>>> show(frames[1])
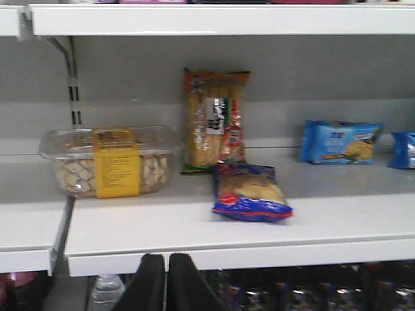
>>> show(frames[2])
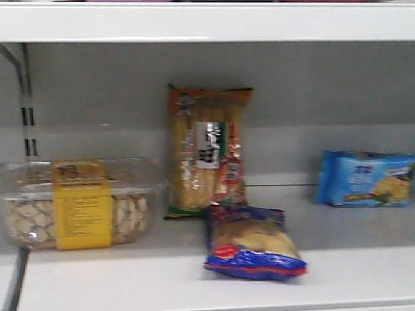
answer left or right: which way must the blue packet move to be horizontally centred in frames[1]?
Left
